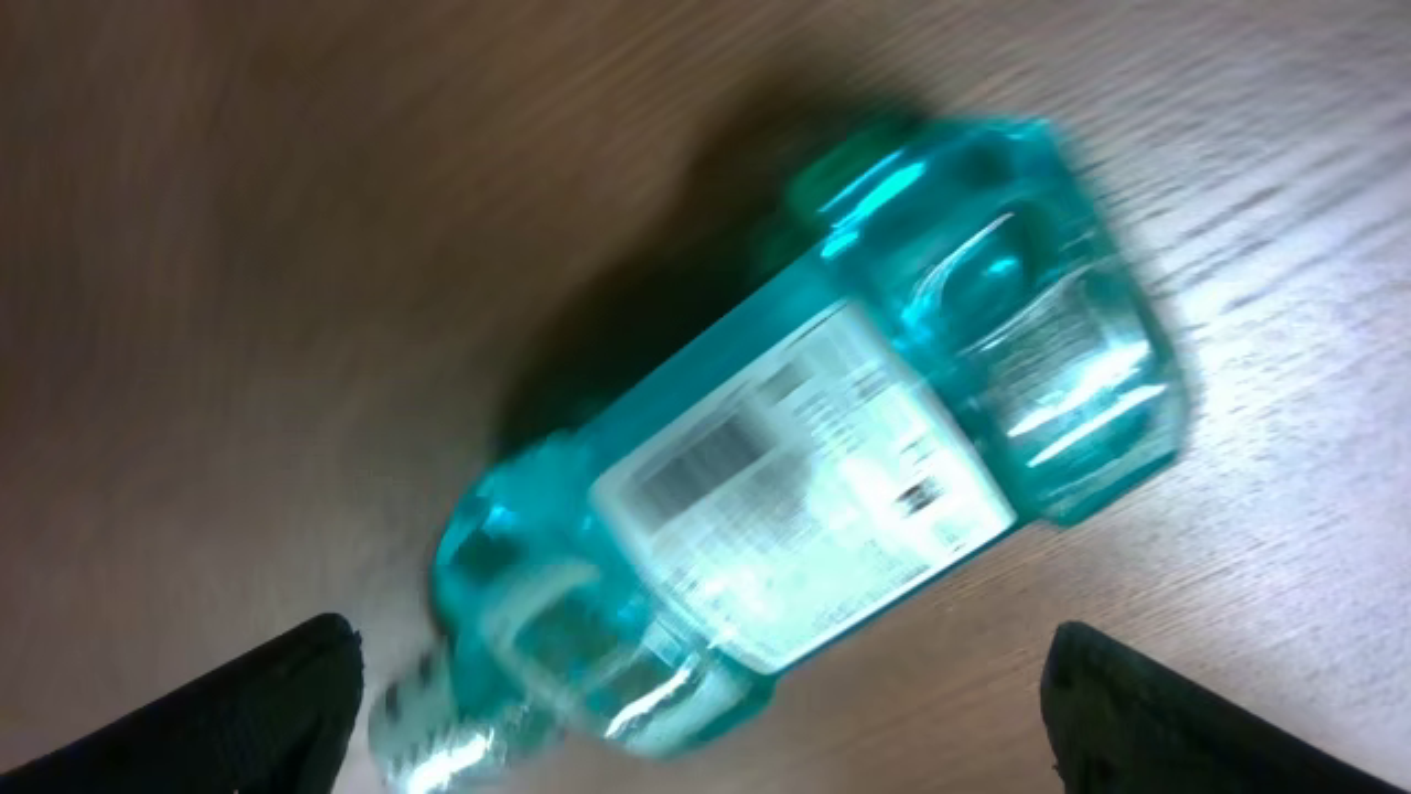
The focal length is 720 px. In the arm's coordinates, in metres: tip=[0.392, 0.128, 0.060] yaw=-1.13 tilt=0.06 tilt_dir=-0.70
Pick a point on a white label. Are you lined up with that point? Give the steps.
White label: pixel (805, 497)
Going straight down, the gripper lands at: (690, 528)
Gap right in the image: about 0.020 m
Gap up in the image: about 0.006 m
Image right, in the arm's axes = (cos(yaw), sin(yaw)) = (cos(-1.13), sin(-1.13)) = (0.427, -0.904)
Image up, in the arm's axes = (-sin(yaw), cos(yaw)) = (0.904, 0.427)
Move = gap right * image right + gap up * image up = 0.020 * (0.427, -0.904) + 0.006 * (0.904, 0.427) = (0.014, -0.016) m
Target = tip + move = (0.392, 0.128) + (0.014, -0.016) = (0.406, 0.112) m
Length of the move = sqrt(0.014^2 + (-0.016)^2) = 0.021 m
Lined up (within 0.02 m)? 0.021 >= 0.02, so no
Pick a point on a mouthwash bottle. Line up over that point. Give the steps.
Mouthwash bottle: pixel (922, 400)
Going straight down, the gripper lands at: (690, 528)
Gap right in the image: about 0.038 m
Gap up in the image: about 0.023 m
Image right, in the arm's axes = (cos(yaw), sin(yaw)) = (cos(-1.13), sin(-1.13)) = (0.427, -0.904)
Image up, in the arm's axes = (-sin(yaw), cos(yaw)) = (0.904, 0.427)
Move = gap right * image right + gap up * image up = 0.038 * (0.427, -0.904) + 0.023 * (0.904, 0.427) = (0.037, -0.025) m
Target = tip + move = (0.392, 0.128) + (0.037, -0.025) = (0.429, 0.103) m
Length of the move = sqrt(0.037^2 + (-0.025)^2) = 0.045 m
Lined up to begin with (within 0.02 m)? 0.045 >= 0.02, so no
